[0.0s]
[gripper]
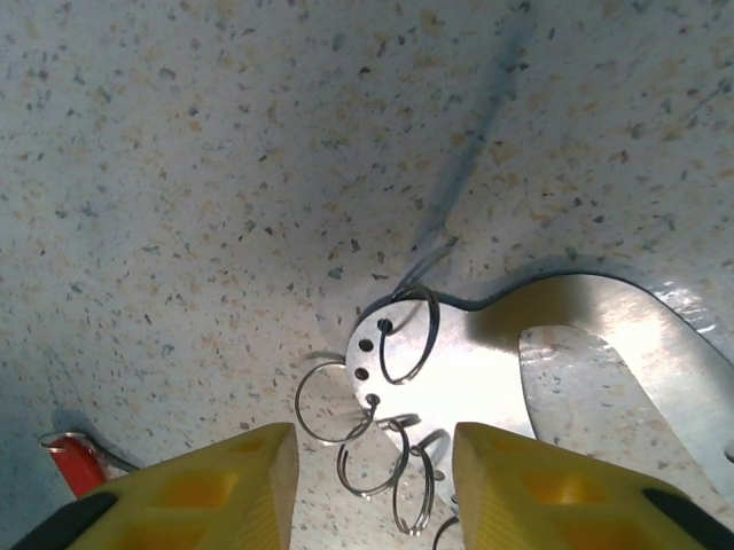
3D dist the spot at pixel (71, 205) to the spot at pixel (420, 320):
0.113 m
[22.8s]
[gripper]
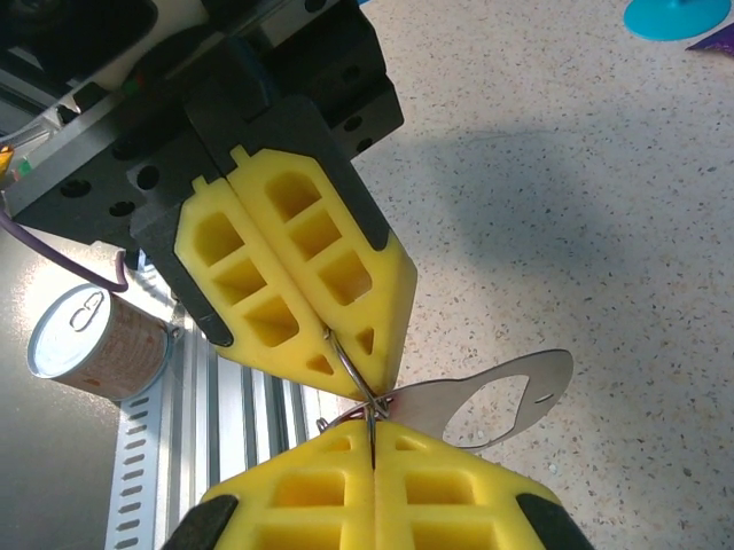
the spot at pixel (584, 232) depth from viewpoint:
0.302 m
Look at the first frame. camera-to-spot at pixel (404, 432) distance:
0.132 m
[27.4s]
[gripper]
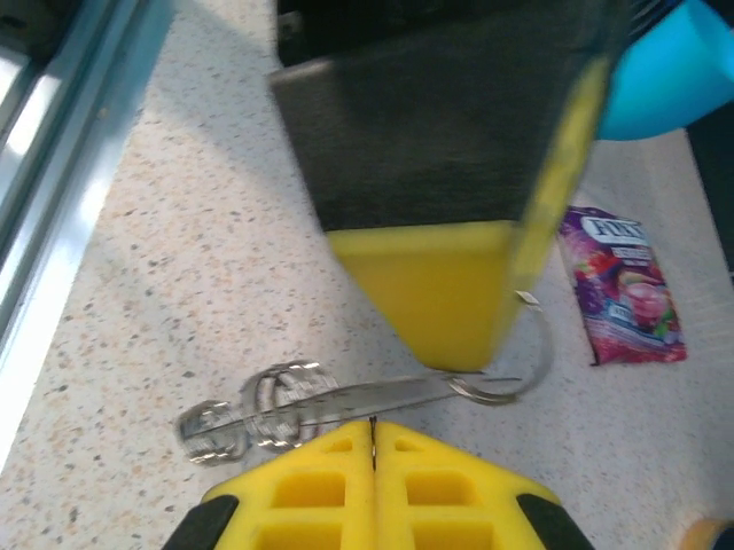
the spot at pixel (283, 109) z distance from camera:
0.085 m
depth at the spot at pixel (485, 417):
0.312 m
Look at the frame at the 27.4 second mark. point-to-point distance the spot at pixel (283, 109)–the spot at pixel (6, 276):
0.199 m
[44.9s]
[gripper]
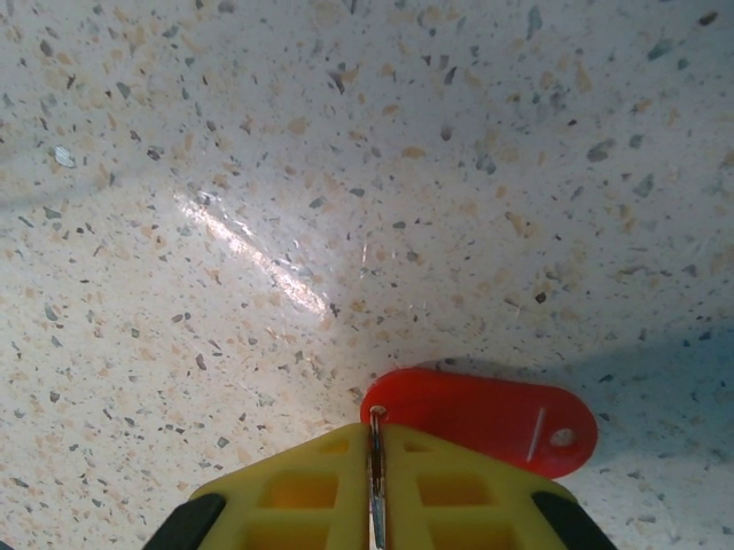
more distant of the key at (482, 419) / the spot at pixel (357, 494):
the key at (482, 419)
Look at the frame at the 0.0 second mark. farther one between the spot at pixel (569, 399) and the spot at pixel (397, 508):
the spot at pixel (397, 508)
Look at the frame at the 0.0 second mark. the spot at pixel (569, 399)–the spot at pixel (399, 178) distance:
0.069 m
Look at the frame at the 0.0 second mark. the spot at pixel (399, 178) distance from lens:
0.104 m
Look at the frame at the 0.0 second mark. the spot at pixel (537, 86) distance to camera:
0.088 m
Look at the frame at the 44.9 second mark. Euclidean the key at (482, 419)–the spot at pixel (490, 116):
0.059 m
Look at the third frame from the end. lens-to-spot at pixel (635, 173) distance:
0.311 m
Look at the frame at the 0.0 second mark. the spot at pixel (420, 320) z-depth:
0.116 m
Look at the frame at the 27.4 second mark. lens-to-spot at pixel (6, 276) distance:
0.208 m
